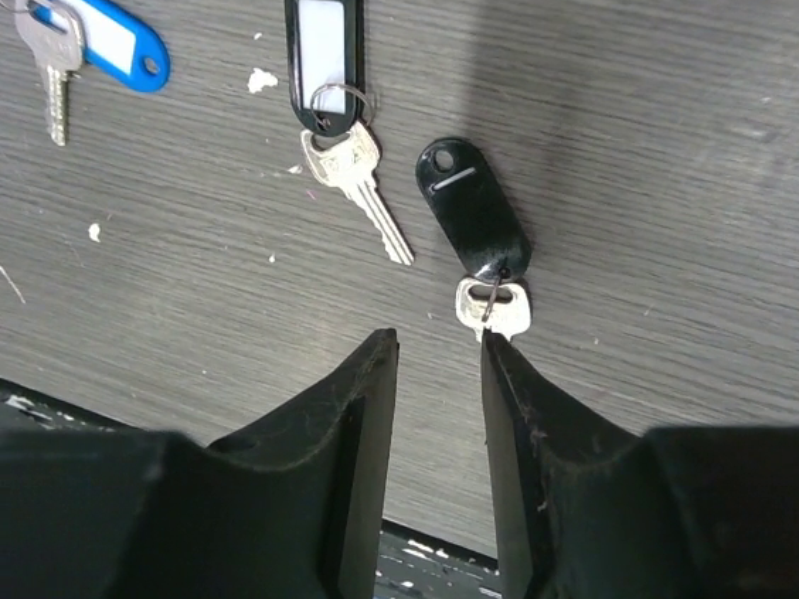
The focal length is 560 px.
* **the blue-tagged key offset left or right of the jaws:** Left: 9.8 centimeters.
* **remaining stroke from fingertips to the blue-tagged key:** 8.2 centimeters.
